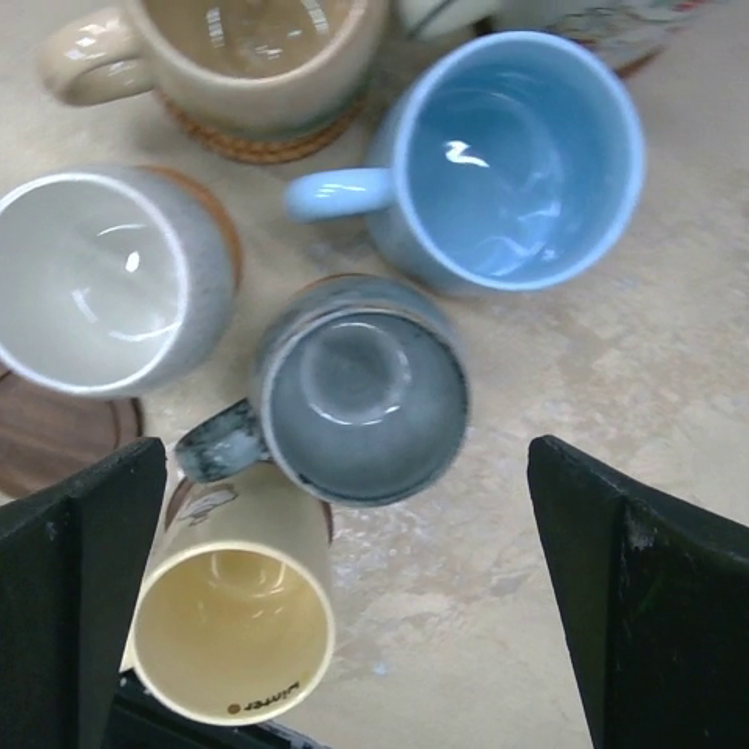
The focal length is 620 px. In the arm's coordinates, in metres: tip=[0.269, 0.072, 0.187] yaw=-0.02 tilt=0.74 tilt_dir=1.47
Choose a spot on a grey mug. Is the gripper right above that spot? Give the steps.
Grey mug: pixel (364, 390)
Going straight down, the gripper lands at: (325, 362)
Gap right in the image: about 0.019 m
Gap up in the image: about -0.015 m
Image right, in the arm's axes = (cos(yaw), sin(yaw)) = (cos(-0.02), sin(-0.02)) = (1.000, -0.020)
Image up, in the arm's axes = (-sin(yaw), cos(yaw)) = (0.020, 1.000)
Move = gap right * image right + gap up * image up = 0.019 * (1.000, -0.020) + (-0.015) * (0.020, 1.000) = (0.019, -0.015) m
New position = tip + move = (0.269, 0.072) + (0.019, -0.015) = (0.288, 0.057) m
Length of the move = sqrt(0.019^2 + (-0.015)^2) = 0.024 m
Lined up (within 0.02 m)? 0.024 >= 0.02, so no
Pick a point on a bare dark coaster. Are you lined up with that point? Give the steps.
Bare dark coaster: pixel (36, 429)
Going straight down, the gripper lands at: (325, 362)
Gap right in the image: about -0.148 m
Gap up in the image: about -0.034 m
Image right, in the arm's axes = (cos(yaw), sin(yaw)) = (cos(-0.02), sin(-0.02)) = (1.000, -0.020)
Image up, in the arm's axes = (-sin(yaw), cos(yaw)) = (0.020, 1.000)
Move = gap right * image right + gap up * image up = -0.148 * (1.000, -0.020) + (-0.034) * (0.020, 1.000) = (-0.149, -0.031) m
New position = tip + move = (0.269, 0.072) + (-0.149, -0.031) = (0.120, 0.041) m
Length of the move = sqrt((-0.149)^2 + (-0.031)^2) = 0.152 m
Lined up (within 0.02 m)? 0.152 >= 0.02, so no
